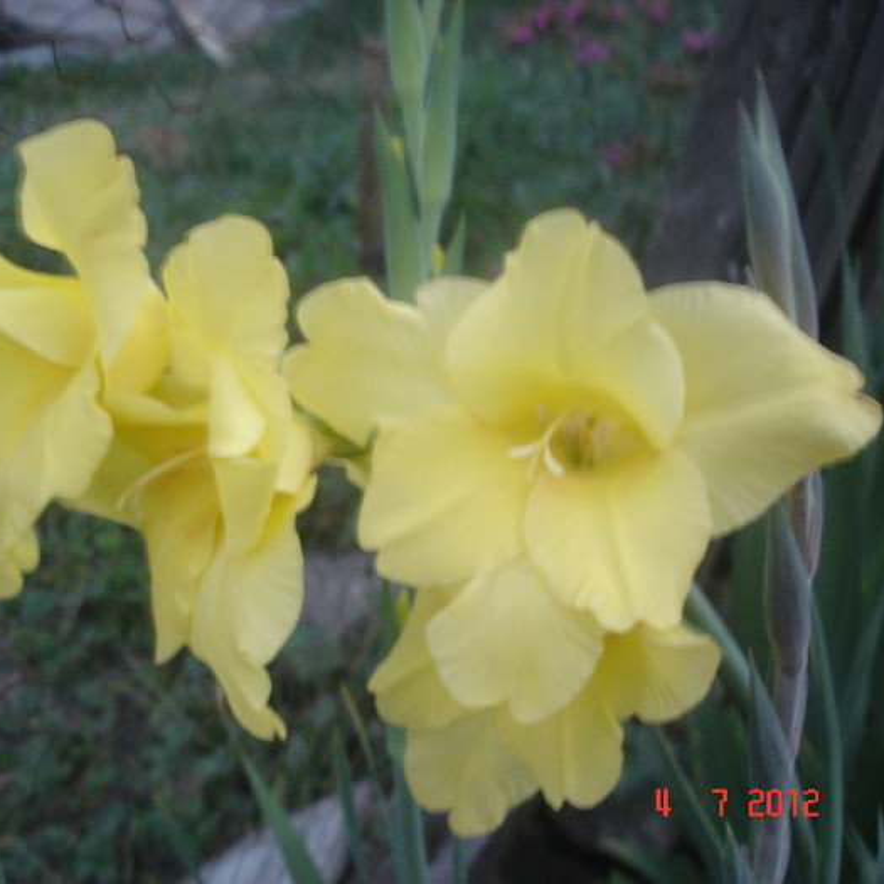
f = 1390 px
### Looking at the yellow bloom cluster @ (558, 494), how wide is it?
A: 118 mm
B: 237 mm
A: 118 mm

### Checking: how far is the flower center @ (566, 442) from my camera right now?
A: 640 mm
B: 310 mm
B: 310 mm

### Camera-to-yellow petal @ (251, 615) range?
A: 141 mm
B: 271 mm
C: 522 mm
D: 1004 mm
B: 271 mm

